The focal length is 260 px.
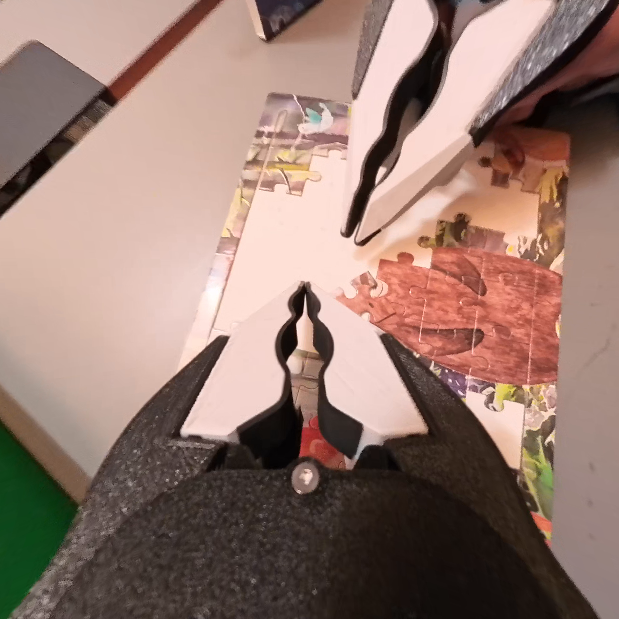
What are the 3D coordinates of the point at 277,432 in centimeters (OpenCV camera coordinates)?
(-0.9, 3.4, 7.2)

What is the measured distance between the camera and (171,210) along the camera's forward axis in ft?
0.601

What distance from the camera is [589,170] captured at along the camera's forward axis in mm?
173

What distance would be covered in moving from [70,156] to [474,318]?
0.309 m

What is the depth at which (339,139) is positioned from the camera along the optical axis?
0.618 ft

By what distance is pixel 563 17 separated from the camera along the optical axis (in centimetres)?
8.5

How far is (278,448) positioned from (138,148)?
234 millimetres

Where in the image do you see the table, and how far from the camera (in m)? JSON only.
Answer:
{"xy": [133, 207], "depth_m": 0.185}

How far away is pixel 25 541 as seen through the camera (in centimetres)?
11.5

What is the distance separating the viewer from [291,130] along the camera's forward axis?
0.629 ft

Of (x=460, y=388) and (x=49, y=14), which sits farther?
(x=49, y=14)

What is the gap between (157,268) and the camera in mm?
175

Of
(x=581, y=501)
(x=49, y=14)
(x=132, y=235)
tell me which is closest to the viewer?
(x=581, y=501)

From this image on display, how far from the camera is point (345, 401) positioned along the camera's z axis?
2.80 inches

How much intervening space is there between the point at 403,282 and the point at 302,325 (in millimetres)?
69

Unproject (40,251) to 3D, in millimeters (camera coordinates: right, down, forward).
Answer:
(-188, -40, 182)

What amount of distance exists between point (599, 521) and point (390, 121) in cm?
22.6

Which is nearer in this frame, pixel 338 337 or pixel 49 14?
pixel 338 337

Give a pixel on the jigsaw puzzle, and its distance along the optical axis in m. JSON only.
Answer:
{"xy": [476, 321], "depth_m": 0.157}
